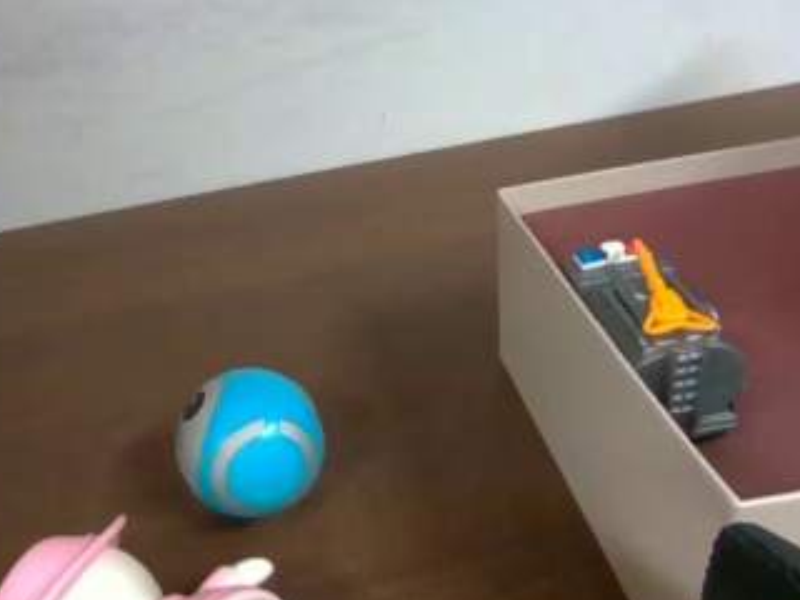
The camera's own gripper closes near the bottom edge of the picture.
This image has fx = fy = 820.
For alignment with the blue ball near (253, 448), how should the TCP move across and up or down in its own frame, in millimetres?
left 26 millimetres, down 115 millimetres
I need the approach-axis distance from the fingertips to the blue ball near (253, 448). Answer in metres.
0.174 metres
